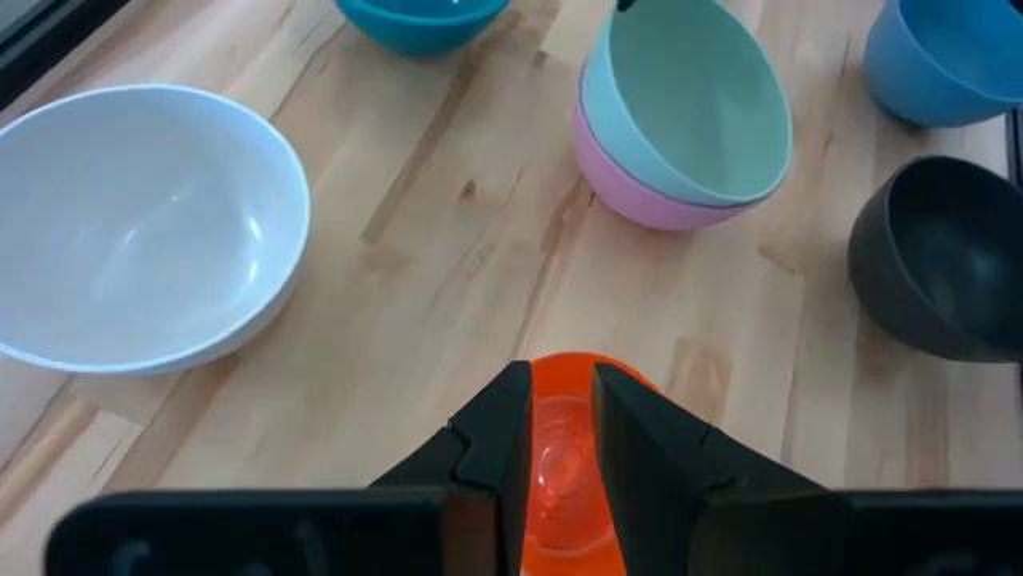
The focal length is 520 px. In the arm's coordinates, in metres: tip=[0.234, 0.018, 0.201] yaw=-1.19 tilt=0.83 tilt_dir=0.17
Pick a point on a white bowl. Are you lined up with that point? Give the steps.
White bowl: at (154, 186)
Going straight down, the gripper lands at: (456, 483)
Gap right in the image ≈ -0.184 m
Gap up in the image ≈ 0.153 m
Image right, in the arm's axes = (cos(yaw), sin(yaw)) = (cos(-1.19), sin(-1.19)) = (0.372, -0.928)
Image up, in the arm's axes = (-sin(yaw), cos(yaw)) = (0.928, 0.372)
Move = gap right * image right + gap up * image up = -0.184 * (0.372, -0.928) + 0.153 * (0.928, 0.372) = (0.074, 0.228) m
Target = tip + move = (0.234, 0.018) + (0.074, 0.228) = (0.308, 0.246) m
Distance to move = sqrt(0.074^2 + 0.228^2) = 0.240 m
Lined up (within 0.02 m)? 0.240 >= 0.02, so no
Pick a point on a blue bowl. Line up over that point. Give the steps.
Blue bowl: at (421, 26)
Going straight down, the gripper lands at: (456, 483)
Gap right in the image ≈ -0.044 m
Gap up in the image ≈ 0.266 m
Image right, in the arm's axes = (cos(yaw), sin(yaw)) = (cos(-1.19), sin(-1.19)) = (0.372, -0.928)
Image up, in the arm's axes = (-sin(yaw), cos(yaw)) = (0.928, 0.372)
Move = gap right * image right + gap up * image up = -0.044 * (0.372, -0.928) + 0.266 * (0.928, 0.372) = (0.230, 0.140) m
Target = tip + move = (0.234, 0.018) + (0.230, 0.140) = (0.464, 0.158) m
Distance to move = sqrt(0.230^2 + 0.140^2) = 0.269 m
Lined up before moving (within 0.02 m)? 0.269 >= 0.02, so no
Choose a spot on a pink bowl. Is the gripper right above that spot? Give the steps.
Pink bowl: at (630, 199)
Going straight down, the gripper lands at: (456, 483)
Gap right in the image ≈ 0.098 m
Gap up in the image ≈ 0.169 m
Image right, in the arm's axes = (cos(yaw), sin(yaw)) = (cos(-1.19), sin(-1.19)) = (0.372, -0.928)
Image up, in the arm's axes = (-sin(yaw), cos(yaw)) = (0.928, 0.372)
Move = gap right * image right + gap up * image up = 0.098 * (0.372, -0.928) + 0.169 * (0.928, 0.372) = (0.193, -0.028) m
Target = tip + move = (0.234, 0.018) + (0.193, -0.028) = (0.427, -0.010) m
Distance to move = sqrt(0.193^2 + (-0.028)^2) = 0.195 m
Lined up (within 0.02 m)? 0.195 >= 0.02, so no
